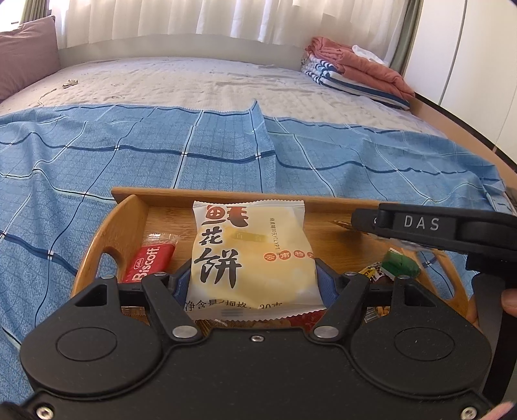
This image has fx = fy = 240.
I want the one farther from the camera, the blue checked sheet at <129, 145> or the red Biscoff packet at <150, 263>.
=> The blue checked sheet.
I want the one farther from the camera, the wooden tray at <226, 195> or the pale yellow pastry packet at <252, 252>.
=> The wooden tray.
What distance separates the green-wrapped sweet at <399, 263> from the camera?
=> Roughly 20.8 cm.
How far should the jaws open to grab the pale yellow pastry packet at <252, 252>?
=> Roughly 7.1 cm.
